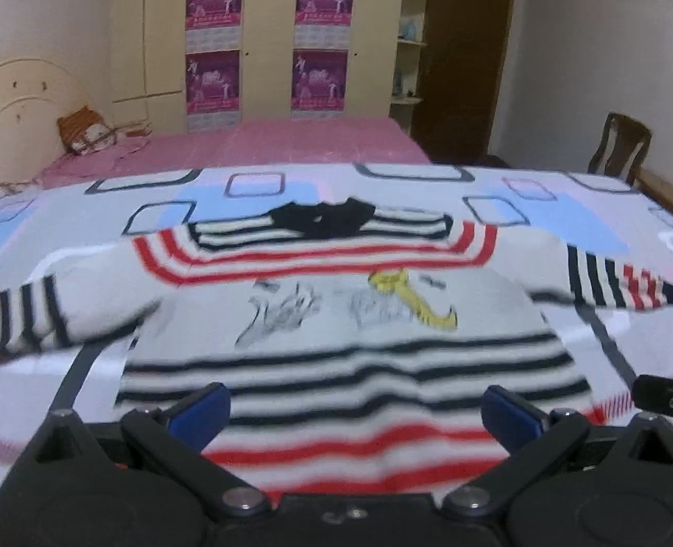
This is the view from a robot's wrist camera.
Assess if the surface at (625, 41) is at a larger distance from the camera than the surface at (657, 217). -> Yes.
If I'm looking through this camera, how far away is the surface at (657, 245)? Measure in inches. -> Around 23.9 inches.
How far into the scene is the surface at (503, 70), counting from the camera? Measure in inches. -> Around 124.5 inches.
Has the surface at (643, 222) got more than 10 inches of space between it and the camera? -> Yes.
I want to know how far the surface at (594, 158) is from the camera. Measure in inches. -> Around 88.3 inches.
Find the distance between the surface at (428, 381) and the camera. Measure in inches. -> Around 12.9 inches.
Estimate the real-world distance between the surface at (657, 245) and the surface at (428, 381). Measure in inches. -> Around 26.8 inches.
